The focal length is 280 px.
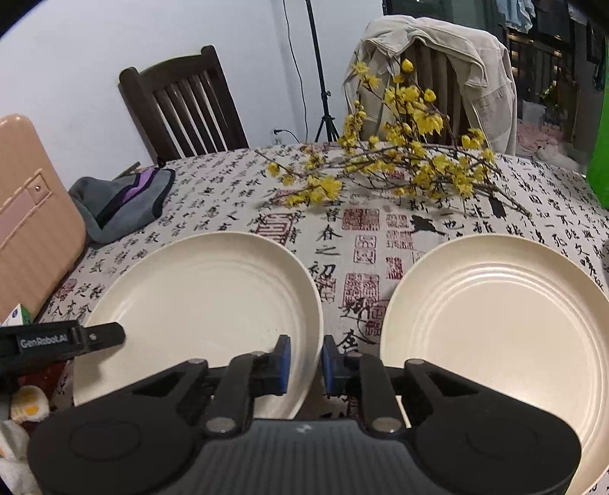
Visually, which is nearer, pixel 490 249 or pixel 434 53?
pixel 490 249

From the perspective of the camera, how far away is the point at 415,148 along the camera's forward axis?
0.257m

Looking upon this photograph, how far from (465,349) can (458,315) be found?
1.06 inches

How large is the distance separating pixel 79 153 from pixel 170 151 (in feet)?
0.823

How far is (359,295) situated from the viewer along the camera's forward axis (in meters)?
0.209

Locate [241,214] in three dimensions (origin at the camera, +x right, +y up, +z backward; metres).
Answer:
(-0.072, 0.068, -0.309)

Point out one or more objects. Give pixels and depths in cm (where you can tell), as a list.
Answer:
- flower branch (400, 164): 27.6 cm
- jacket (462, 49)

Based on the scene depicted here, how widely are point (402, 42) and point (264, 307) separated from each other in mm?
968

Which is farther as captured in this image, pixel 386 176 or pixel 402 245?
pixel 386 176

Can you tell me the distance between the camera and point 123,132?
50.2cm

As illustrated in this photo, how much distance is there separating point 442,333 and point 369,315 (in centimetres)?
5.4

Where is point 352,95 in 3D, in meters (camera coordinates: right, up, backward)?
(0.162, 0.626, -0.838)

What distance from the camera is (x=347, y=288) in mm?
216

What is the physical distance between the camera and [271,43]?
114.7 cm

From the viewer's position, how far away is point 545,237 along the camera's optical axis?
21.8 cm

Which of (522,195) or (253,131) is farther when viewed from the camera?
(253,131)

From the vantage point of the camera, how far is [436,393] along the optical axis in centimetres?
6.5

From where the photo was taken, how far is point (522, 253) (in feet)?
0.598
